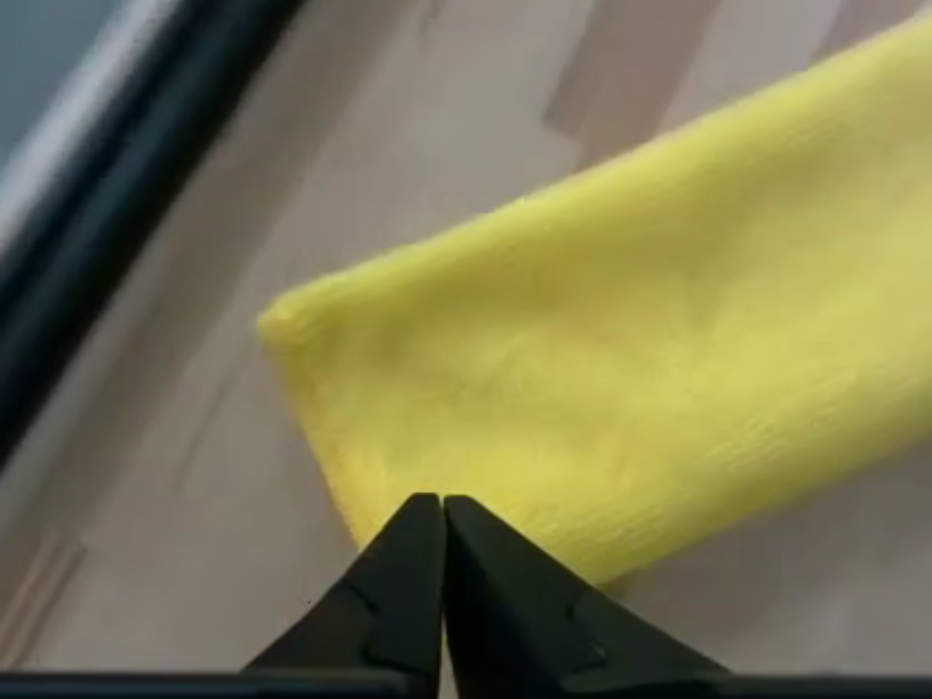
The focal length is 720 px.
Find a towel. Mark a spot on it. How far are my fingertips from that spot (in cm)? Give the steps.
Where the fingertips would meet: at (453, 531), depth ≈ 11.0 cm
Towel: at (644, 353), depth ≈ 14.5 cm
Ahead = object depth - fingertip depth = 14.5 - 11.0 = 3.5 cm
Right of the fingertips ≈ 4.2 cm
Down from the fingertips ≈ -2.9 cm
Total distance = √(ahead² + right² + down²) = √(3.5² + 4.2² + (-2.9)²) = 6.2 cm
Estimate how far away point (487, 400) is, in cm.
14.6
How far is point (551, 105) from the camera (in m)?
0.177
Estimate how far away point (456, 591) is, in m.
0.087
